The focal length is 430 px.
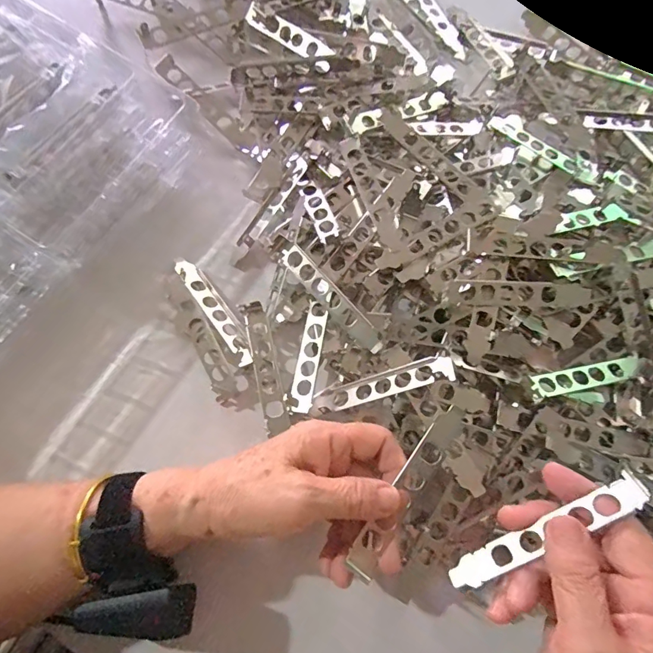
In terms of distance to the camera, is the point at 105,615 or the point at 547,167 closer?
the point at 105,615

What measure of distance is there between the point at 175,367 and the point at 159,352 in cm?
2.0

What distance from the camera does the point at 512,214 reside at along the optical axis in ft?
1.185

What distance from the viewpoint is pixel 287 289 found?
0.374 meters

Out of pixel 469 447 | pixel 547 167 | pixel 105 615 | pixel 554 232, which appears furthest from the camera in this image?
pixel 547 167

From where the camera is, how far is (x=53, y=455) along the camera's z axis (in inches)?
12.55

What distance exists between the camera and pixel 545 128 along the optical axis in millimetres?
456

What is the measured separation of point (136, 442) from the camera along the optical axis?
32.5 cm

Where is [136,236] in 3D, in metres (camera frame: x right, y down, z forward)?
(-0.163, -0.075, 0.371)

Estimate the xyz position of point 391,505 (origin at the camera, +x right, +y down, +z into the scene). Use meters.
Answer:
(0.039, 0.111, 0.257)

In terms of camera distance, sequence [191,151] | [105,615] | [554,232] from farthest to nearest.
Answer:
[191,151], [554,232], [105,615]

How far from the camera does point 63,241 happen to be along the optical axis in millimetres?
354

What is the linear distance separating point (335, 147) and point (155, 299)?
0.682 feet

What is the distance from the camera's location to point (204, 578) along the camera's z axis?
28.7 centimetres

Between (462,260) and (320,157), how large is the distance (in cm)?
15.6

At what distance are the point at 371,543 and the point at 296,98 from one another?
39.7 cm

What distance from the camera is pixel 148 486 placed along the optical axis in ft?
0.855

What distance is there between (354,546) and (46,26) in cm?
48.8

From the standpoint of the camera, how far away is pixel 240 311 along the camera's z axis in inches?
13.86

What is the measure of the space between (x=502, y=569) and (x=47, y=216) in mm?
417

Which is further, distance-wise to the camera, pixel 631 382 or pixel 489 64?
pixel 489 64

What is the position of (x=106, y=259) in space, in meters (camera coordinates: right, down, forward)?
(-0.182, -0.053, 0.356)

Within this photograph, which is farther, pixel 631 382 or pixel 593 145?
pixel 593 145
